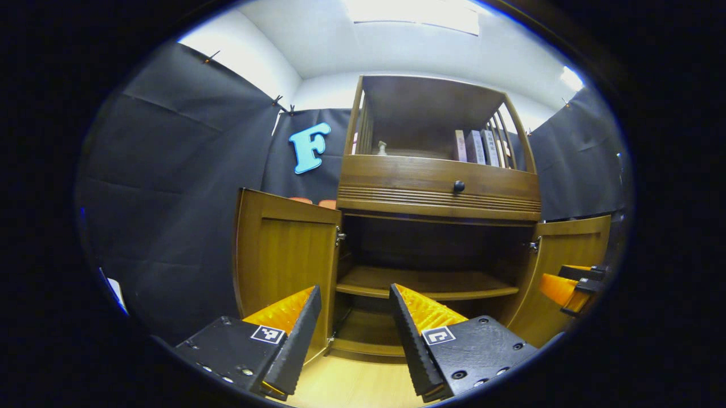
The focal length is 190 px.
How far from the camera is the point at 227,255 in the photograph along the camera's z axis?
2.106 ft

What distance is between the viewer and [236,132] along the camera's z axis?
0.681 meters

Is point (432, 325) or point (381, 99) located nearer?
point (432, 325)

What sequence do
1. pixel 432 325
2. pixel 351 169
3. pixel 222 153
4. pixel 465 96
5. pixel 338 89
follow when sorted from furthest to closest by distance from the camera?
pixel 338 89 → pixel 222 153 → pixel 465 96 → pixel 351 169 → pixel 432 325

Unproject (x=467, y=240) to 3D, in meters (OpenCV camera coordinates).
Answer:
(0.424, 0.167, 0.638)

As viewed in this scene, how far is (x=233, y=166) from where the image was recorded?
0.691m

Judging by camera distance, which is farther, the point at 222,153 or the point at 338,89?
the point at 338,89

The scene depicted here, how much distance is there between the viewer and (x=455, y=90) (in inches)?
19.83

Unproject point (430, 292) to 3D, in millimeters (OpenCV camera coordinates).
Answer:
(171, 253, 388)

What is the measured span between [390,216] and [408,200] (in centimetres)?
5.5

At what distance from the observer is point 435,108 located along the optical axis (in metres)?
0.635

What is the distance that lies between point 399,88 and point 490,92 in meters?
0.373

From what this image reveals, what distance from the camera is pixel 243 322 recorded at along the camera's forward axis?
0.059 meters

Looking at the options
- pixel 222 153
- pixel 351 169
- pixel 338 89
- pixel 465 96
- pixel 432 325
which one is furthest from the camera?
pixel 338 89

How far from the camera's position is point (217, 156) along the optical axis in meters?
0.614

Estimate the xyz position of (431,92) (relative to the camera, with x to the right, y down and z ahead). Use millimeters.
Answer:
(267, -496, 546)

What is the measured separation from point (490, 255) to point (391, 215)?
1.656ft

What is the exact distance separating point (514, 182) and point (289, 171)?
98.9 centimetres

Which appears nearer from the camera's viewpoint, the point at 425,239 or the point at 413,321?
the point at 413,321

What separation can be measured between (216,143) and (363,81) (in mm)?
713

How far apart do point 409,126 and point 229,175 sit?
89.3 cm

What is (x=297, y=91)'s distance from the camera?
5.168 feet

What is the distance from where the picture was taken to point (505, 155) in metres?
0.498
